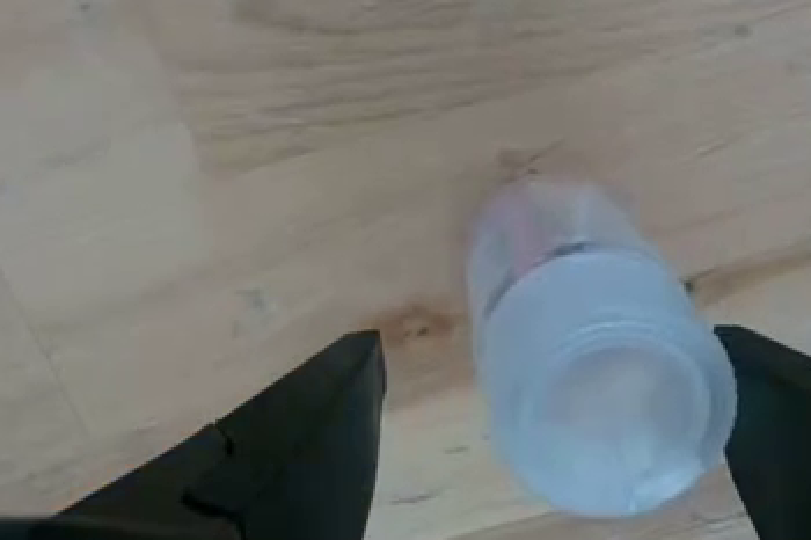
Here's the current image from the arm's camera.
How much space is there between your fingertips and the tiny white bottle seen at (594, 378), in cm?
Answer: 2.1 centimetres
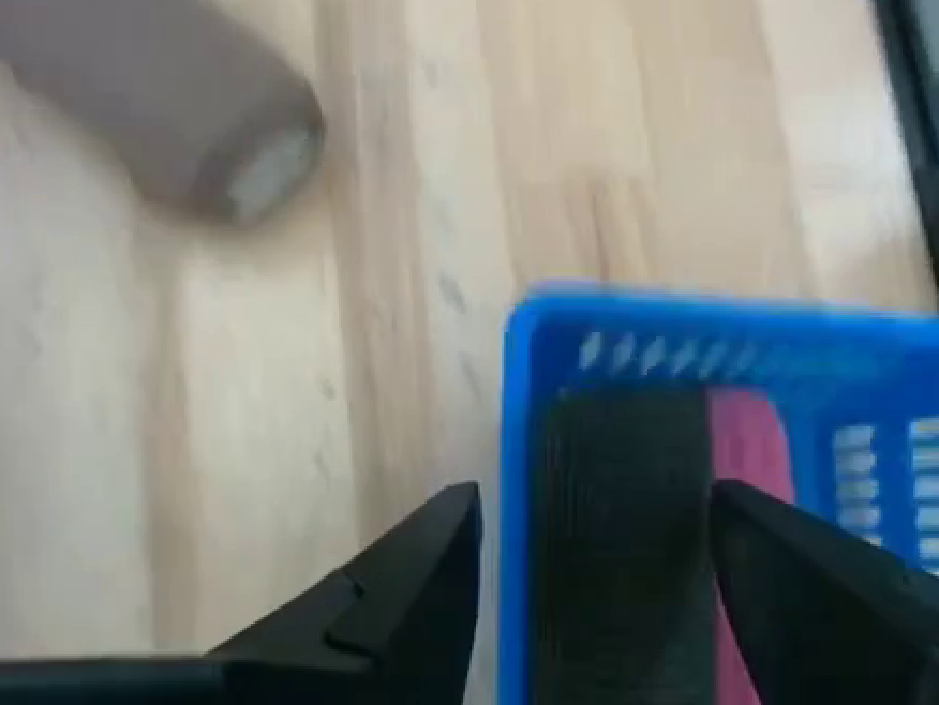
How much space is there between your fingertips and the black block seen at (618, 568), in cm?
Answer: 1.7 centimetres
